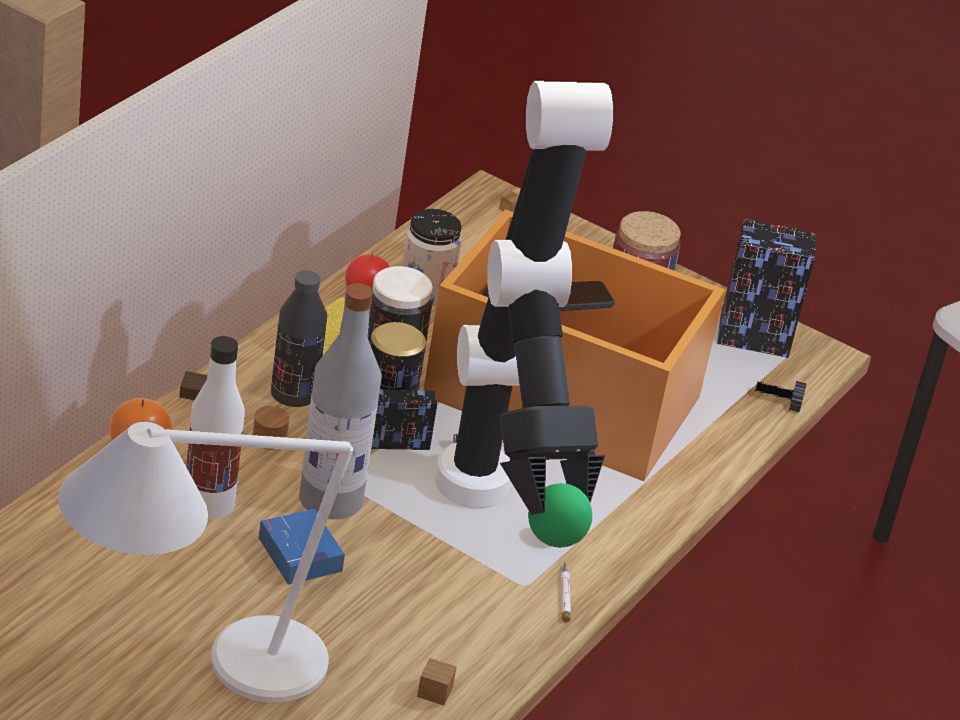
[request] Calculate the distance from the bolt near (786, 393) to the box near (766, 288). I need it in m.
[reply] 0.14m
[request] What is the Euclidean distance between the spot at (556, 283) and the cylinder near (271, 422) in m?
[reply] 0.54m
[request] Please report the distance between the lens and the box near (766, 288). I need it in m.
[reply] 3.34m
[request] So how far is the spot at (540, 522) from the spot at (466, 341) in m?
[reply] 0.36m
[request] Need depth of the bolt near (786, 393) from the camera. I need it in m.
[reply] 3.29m
[request] Guess how far the spot at (466, 341) is from the lens. I need it in m.
[reply] 2.95m
[request] how far is it the spot at (87, 501) to the spot at (535, 443)
I need it in m.
[reply] 0.46m
